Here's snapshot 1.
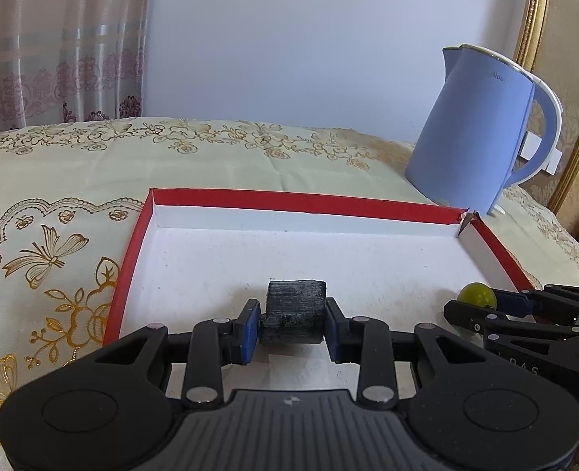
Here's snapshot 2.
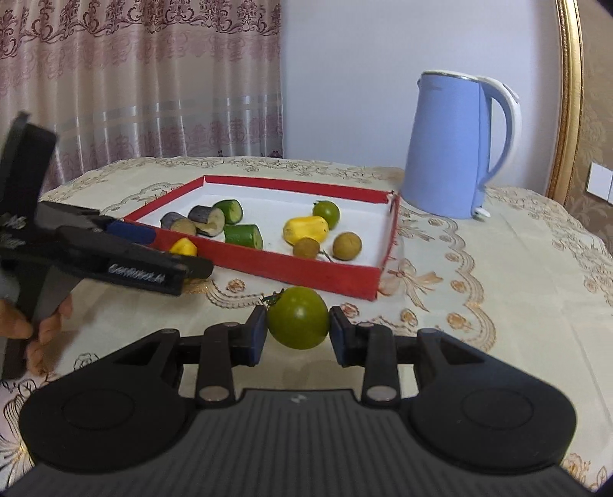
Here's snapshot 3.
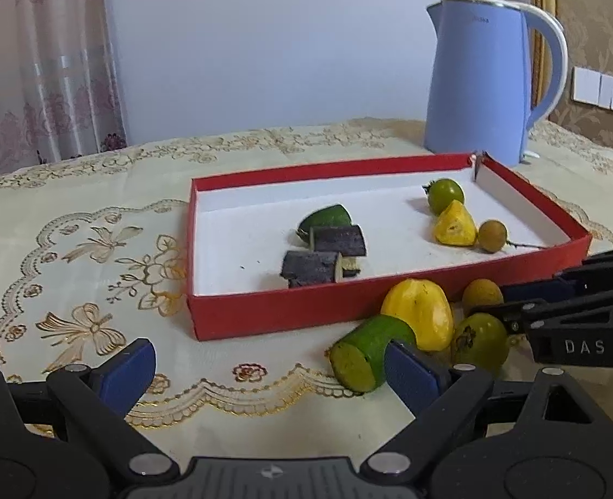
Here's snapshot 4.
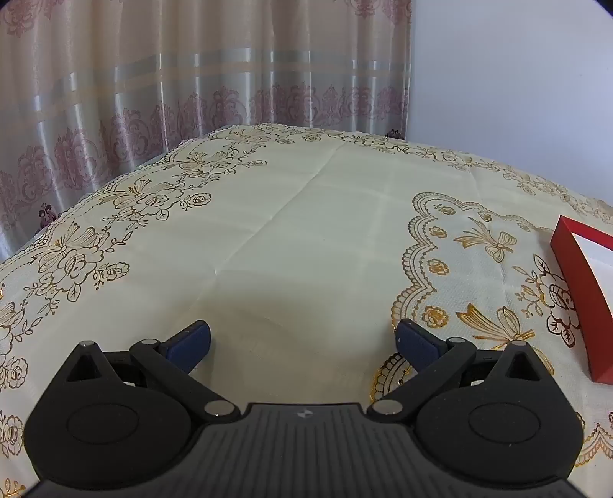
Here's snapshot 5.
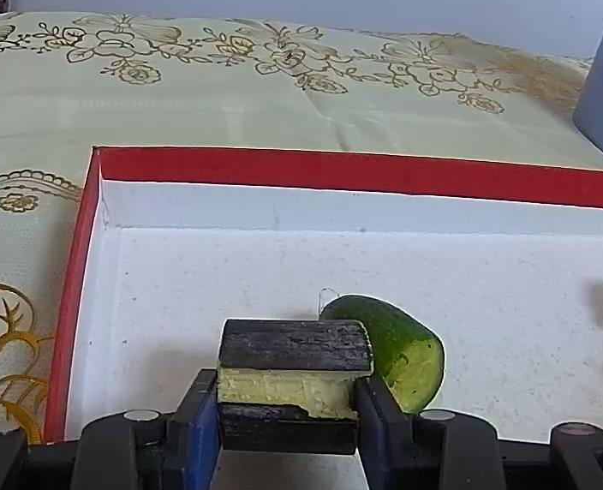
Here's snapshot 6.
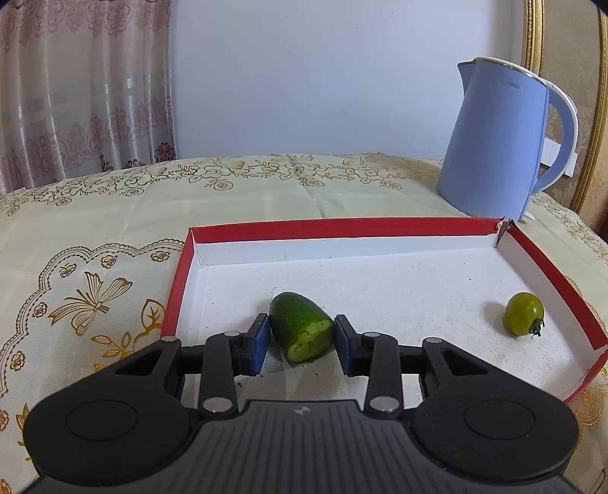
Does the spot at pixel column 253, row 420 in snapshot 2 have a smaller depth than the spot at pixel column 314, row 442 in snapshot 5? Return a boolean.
True
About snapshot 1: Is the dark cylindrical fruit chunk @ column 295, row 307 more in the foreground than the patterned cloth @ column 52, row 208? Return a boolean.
True
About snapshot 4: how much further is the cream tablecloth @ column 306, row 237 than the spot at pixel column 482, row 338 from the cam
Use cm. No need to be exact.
Approximately 8 centimetres
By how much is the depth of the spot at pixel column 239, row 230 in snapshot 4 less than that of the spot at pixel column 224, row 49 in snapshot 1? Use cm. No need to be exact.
64 centimetres
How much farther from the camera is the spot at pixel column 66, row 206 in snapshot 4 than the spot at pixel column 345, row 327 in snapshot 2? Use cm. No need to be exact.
36 centimetres
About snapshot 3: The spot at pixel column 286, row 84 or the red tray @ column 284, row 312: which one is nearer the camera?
The red tray @ column 284, row 312
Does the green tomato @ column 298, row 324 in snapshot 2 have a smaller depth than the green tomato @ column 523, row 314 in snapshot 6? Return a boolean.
True
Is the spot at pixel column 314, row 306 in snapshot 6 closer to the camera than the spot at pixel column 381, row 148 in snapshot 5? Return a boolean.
True
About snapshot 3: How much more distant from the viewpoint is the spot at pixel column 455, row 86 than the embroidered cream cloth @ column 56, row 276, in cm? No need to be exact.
Approximately 20 centimetres
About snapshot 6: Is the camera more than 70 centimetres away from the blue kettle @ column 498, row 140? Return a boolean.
False
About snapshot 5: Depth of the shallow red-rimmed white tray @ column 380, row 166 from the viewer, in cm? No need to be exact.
Approximately 26 centimetres
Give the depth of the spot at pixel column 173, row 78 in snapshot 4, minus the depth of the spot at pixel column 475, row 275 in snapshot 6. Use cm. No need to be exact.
30 centimetres
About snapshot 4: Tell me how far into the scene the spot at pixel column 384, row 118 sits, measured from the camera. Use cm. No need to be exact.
Approximately 110 centimetres
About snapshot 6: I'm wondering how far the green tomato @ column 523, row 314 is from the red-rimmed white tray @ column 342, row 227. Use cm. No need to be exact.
Approximately 16 centimetres
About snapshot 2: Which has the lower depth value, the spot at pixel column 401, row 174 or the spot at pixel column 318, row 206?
The spot at pixel column 318, row 206
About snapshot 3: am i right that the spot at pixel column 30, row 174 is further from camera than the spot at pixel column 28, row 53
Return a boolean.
False
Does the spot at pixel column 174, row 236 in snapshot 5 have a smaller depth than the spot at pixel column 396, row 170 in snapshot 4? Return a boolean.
True
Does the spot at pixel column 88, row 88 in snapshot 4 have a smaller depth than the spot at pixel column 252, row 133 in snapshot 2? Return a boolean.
True
